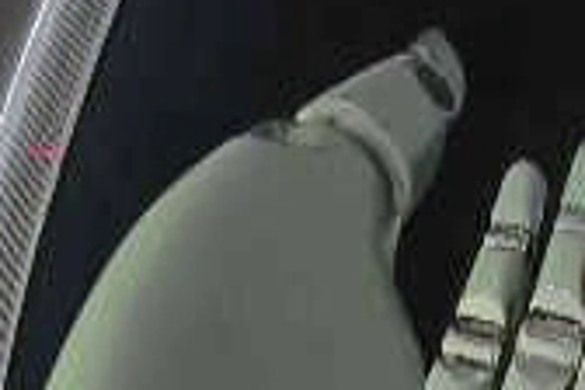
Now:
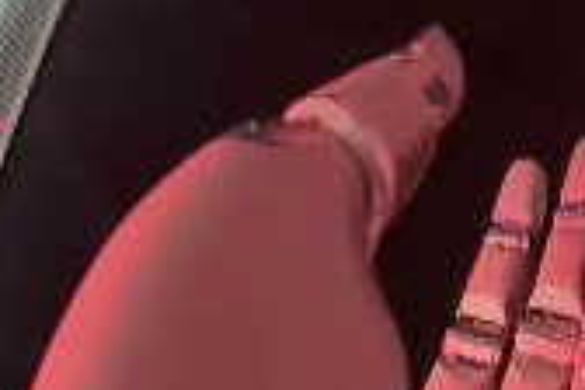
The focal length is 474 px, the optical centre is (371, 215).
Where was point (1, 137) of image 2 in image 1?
[51, 166]
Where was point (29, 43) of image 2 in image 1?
[73, 74]
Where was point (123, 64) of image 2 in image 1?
[168, 92]
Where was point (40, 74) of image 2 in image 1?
[85, 104]
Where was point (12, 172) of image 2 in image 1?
[61, 201]
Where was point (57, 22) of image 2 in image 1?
[100, 51]
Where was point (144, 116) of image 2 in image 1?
[191, 143]
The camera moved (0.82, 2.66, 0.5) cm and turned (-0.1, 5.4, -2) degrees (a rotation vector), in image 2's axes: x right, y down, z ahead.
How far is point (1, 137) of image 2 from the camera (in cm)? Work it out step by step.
In image 1: (51, 166)
Lens distortion: too large to triangulate
Estimated depth ≈ 104.6 cm
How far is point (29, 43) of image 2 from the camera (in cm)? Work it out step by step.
In image 1: (73, 74)
Lens distortion: too large to triangulate
Estimated depth ≈ 108.0 cm
